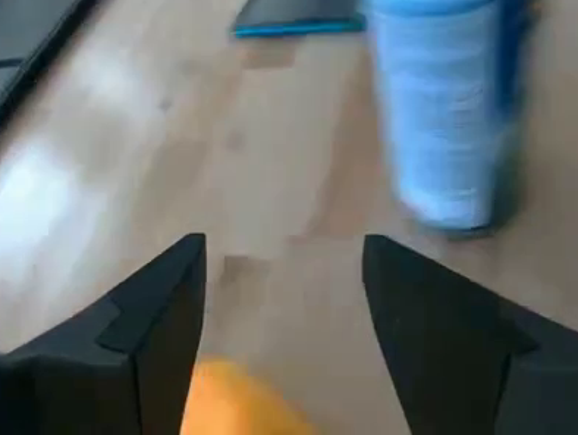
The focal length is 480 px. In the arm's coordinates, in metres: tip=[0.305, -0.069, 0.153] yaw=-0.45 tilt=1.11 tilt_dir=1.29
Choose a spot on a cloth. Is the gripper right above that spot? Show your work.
Cloth: pixel (233, 403)
Spot straight below the gripper: below the image
Error right in the image ≈ -0.057 m
Error up in the image ≈ 0.008 m
Image right, in the arm's axes = (cos(yaw), sin(yaw)) = (cos(-0.45), sin(-0.45)) = (0.900, -0.435)
Image up, in the arm's axes = (-sin(yaw), cos(yaw)) = (0.435, 0.900)
Move = error right · image right + error up · image up = -0.057 · (0.900, -0.435) + 0.008 · (0.435, 0.900) = (-0.048, 0.032) m
New position = tip + move = (0.305, -0.069) + (-0.048, 0.032) = (0.257, -0.037) m
Length of the move = √((-0.048)² + 0.032²) = 0.058 m
Lined up (within 0.02 m)? 0.058 ≥ 0.02, so no
